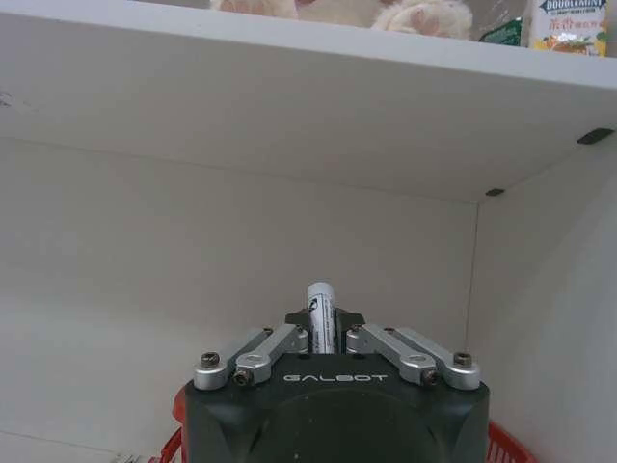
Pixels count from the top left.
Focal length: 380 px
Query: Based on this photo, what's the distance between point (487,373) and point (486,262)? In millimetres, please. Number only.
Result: 108
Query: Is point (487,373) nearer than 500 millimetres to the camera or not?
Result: yes
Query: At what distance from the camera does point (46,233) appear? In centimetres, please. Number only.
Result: 43.7
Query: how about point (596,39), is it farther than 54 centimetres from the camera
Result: no
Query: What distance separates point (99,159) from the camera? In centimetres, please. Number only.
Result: 44.9
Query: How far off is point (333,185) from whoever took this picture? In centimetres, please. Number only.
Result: 43.5
